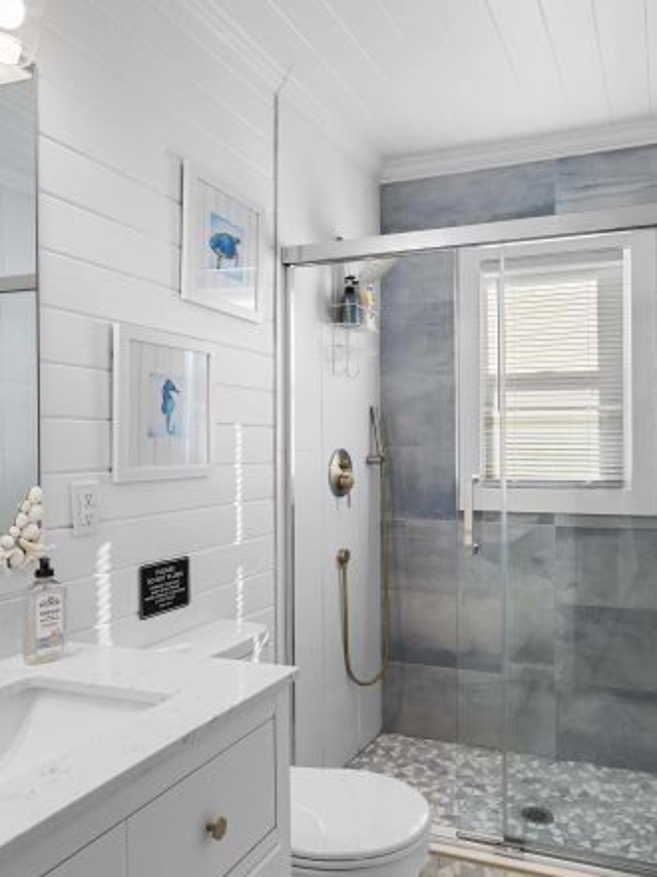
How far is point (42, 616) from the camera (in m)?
1.346
